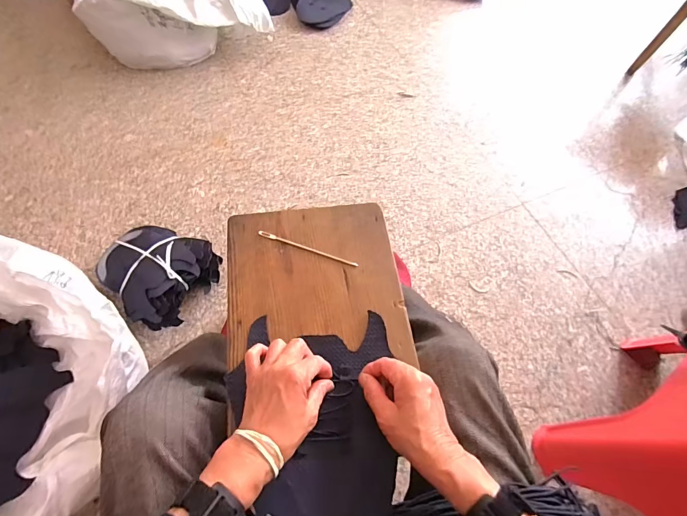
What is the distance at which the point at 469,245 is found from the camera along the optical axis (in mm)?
1013

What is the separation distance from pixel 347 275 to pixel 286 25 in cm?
127.1

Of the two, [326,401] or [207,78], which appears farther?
[207,78]

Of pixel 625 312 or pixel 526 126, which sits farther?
pixel 526 126

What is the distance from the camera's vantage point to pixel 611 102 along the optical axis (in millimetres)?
1383

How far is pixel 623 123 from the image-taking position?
1287mm

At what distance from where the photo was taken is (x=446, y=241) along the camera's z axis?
1.013m

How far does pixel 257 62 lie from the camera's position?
128.7cm

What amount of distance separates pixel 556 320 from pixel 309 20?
1335mm

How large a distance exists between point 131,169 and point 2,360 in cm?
61.7

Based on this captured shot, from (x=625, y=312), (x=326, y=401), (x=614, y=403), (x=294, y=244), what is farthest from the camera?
(x=625, y=312)

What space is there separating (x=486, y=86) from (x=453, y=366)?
1202 millimetres

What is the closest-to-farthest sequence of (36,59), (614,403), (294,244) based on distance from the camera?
1. (294,244)
2. (614,403)
3. (36,59)

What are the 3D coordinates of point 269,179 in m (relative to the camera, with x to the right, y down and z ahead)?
(-0.217, -0.231, 1.069)

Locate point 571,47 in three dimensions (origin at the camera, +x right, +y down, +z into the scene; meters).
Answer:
(0.939, -0.872, 1.543)

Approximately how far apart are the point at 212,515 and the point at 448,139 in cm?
114.0

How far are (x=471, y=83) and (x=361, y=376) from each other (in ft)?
4.128

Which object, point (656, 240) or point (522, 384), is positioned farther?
point (656, 240)

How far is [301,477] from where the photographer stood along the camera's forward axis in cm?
39.6

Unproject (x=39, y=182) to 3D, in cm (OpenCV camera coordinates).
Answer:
(-85.1, -21.2, 99.4)

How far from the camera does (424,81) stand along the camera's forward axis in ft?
4.290

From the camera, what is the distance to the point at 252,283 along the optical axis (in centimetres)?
49.5

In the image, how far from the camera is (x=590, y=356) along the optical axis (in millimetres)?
898
